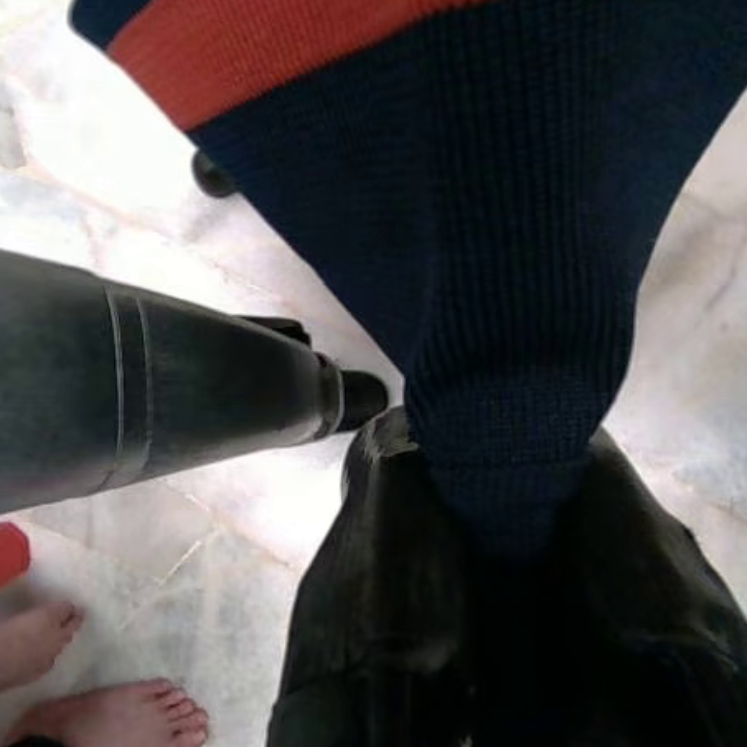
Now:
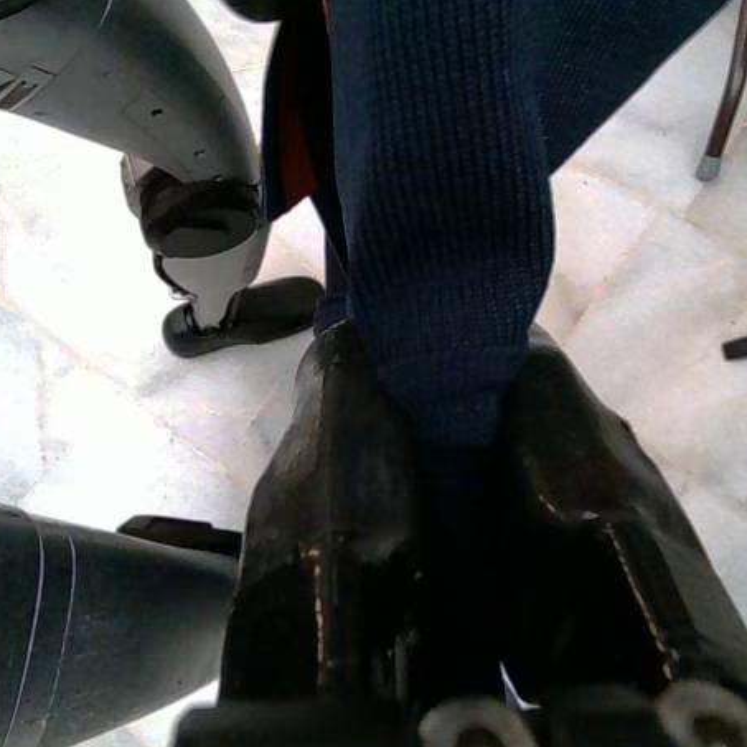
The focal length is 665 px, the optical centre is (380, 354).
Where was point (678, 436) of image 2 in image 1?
[737, 187]
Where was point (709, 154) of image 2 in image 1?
out of view
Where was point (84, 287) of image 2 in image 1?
[108, 146]
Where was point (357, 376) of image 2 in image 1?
on the gripper
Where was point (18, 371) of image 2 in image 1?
[69, 240]
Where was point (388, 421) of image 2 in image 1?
on the gripper
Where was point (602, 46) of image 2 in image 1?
on the gripper
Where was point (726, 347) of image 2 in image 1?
out of view
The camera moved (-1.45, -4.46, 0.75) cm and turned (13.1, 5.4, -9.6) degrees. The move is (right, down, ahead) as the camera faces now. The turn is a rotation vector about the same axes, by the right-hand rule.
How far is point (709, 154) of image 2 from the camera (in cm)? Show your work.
In image 1: out of view, so can't triangulate
Depth: about 83.6 cm
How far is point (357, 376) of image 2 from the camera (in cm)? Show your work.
In image 1: it moves with the camera, so can't triangulate
Depth: about 6.8 cm
